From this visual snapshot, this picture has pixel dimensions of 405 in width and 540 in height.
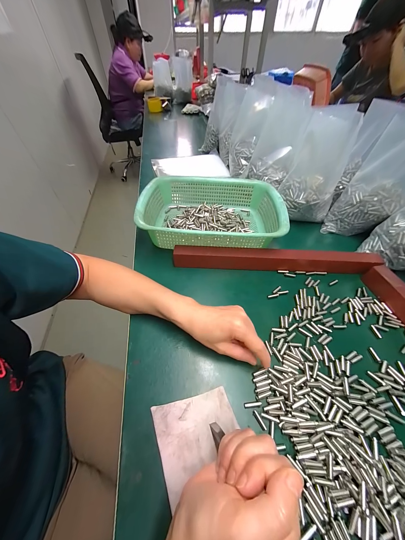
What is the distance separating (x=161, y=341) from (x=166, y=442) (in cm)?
11.7

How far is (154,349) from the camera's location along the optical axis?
0.28m

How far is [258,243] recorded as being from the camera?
0.37 m

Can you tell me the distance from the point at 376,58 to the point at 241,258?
142.3cm

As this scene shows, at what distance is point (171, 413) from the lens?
22.8 cm

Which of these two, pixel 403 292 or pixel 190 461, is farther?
pixel 403 292

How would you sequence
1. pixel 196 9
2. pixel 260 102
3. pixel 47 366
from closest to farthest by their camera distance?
pixel 47 366
pixel 260 102
pixel 196 9

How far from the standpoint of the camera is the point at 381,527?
17.7 centimetres

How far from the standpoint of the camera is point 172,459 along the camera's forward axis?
20.3cm

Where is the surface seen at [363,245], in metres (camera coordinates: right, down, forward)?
(0.349, -0.053, 0.413)

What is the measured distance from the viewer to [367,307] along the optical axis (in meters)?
0.33

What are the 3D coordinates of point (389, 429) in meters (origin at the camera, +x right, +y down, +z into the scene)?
(0.218, 0.187, 0.223)

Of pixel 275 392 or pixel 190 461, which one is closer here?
pixel 190 461

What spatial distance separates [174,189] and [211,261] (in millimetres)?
364

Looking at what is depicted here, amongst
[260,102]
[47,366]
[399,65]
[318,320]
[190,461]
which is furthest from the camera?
[399,65]

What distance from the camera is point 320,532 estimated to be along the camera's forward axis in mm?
173

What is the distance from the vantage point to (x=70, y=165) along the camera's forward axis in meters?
2.14

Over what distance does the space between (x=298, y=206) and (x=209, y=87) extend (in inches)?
47.53

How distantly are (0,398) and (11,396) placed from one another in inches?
0.48

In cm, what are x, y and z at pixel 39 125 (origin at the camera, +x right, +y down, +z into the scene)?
(-96.4, -85.7, 112.9)

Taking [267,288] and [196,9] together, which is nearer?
[267,288]

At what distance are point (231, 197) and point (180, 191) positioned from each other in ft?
0.67

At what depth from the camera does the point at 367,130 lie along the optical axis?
16.97 inches
